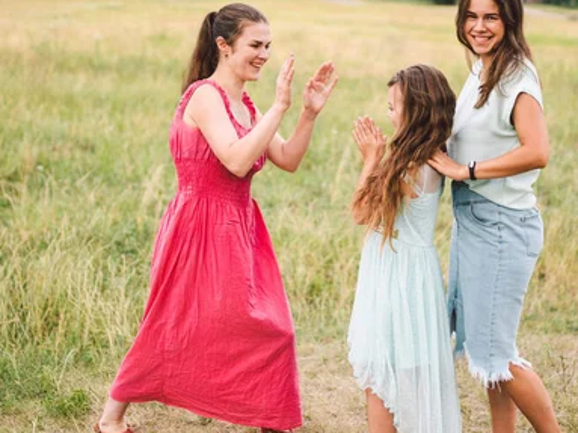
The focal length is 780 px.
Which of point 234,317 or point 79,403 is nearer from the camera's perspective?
point 234,317

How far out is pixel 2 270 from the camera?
17.2 feet

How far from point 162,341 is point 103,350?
153cm

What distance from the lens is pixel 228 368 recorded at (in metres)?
3.40

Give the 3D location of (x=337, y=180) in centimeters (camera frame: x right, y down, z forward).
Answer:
(51, -38, 817)

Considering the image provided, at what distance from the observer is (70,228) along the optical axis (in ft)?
21.1

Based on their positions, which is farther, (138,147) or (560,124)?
(560,124)

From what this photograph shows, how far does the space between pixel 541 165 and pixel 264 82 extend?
41.1ft

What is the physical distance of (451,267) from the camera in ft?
10.9

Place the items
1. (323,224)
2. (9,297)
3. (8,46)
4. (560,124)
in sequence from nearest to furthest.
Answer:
(9,297) → (323,224) → (560,124) → (8,46)

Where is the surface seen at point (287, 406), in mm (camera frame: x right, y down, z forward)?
(-5, 835, 3451)

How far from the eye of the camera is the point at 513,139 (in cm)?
305

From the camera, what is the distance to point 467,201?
3171 millimetres

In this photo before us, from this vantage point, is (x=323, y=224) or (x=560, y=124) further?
(x=560, y=124)

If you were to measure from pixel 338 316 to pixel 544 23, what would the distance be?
37.3 metres

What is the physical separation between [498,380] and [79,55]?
13.7 meters

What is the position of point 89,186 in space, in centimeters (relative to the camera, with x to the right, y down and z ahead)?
(-197, -30, 786)

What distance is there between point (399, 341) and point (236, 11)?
152cm

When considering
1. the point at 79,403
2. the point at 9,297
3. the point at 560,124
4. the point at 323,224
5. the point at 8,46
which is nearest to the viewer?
the point at 79,403

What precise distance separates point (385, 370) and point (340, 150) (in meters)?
6.71

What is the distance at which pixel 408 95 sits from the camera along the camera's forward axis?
3.06 m

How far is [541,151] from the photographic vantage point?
2932mm

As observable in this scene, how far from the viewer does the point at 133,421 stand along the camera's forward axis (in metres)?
4.05
